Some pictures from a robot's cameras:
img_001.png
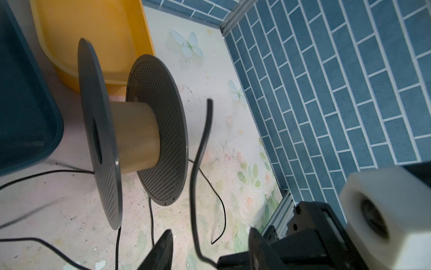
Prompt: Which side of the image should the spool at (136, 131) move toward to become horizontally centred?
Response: right

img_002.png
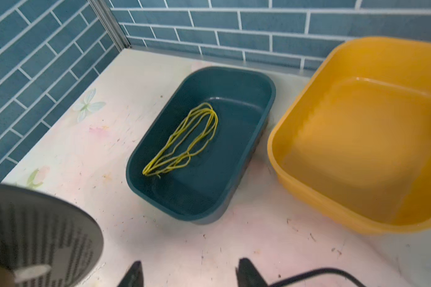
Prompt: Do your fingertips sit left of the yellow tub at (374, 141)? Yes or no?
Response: yes

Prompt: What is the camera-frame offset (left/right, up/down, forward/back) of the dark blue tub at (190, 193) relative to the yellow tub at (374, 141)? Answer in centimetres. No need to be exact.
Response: 25 cm to the left, 8 cm down and 5 cm forward

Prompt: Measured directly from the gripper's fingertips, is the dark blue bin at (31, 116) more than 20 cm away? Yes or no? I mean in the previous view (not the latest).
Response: yes

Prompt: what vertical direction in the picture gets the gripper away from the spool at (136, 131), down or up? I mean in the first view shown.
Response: down

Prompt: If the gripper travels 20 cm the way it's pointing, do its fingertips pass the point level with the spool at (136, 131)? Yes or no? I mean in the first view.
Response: yes

